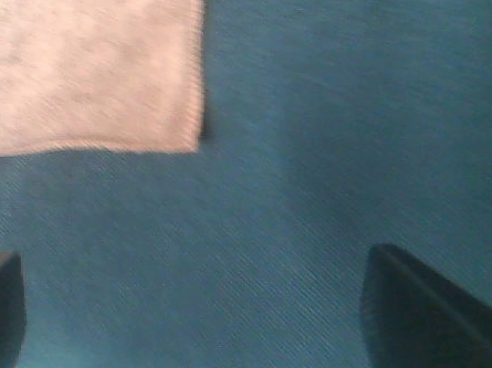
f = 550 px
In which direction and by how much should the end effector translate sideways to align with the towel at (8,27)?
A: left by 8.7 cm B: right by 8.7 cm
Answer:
A: left by 8.7 cm
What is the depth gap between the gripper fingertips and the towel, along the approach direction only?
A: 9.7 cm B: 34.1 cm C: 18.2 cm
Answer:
C: 18.2 cm
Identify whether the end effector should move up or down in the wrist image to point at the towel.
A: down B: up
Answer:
B: up
